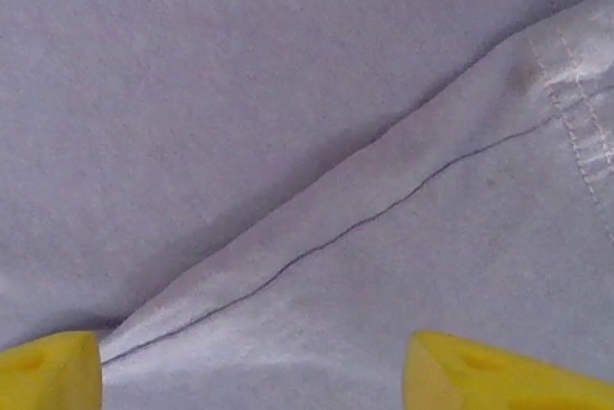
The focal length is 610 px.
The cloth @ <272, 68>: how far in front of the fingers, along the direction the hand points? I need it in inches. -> around 3.2 in
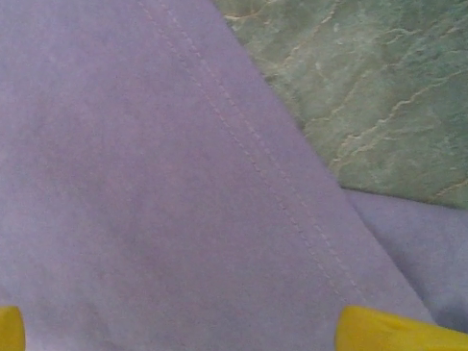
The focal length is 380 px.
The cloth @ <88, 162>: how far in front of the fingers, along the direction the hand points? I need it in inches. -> around 2.6 in
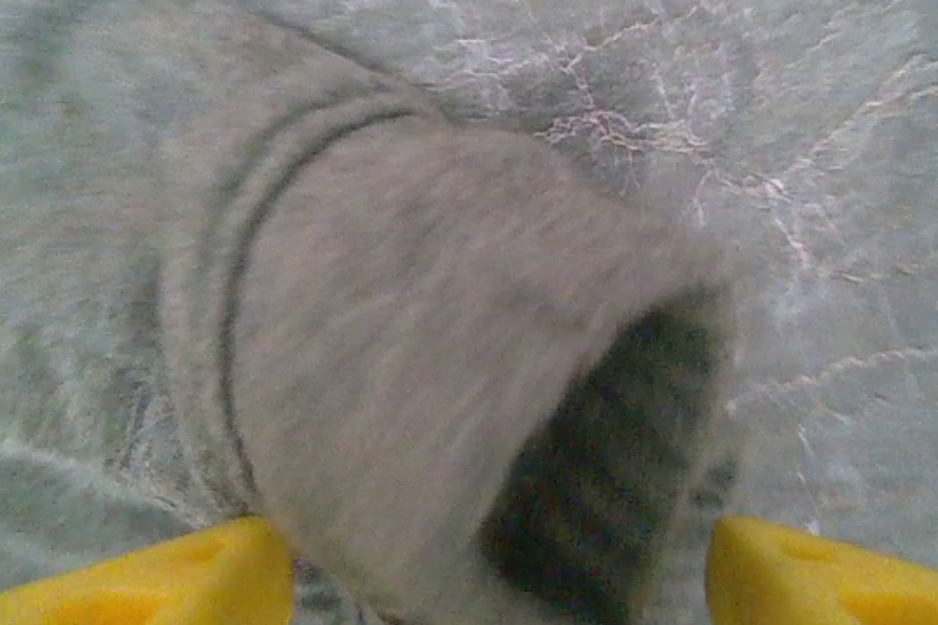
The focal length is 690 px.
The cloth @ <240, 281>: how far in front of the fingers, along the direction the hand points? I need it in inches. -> around 1.3 in
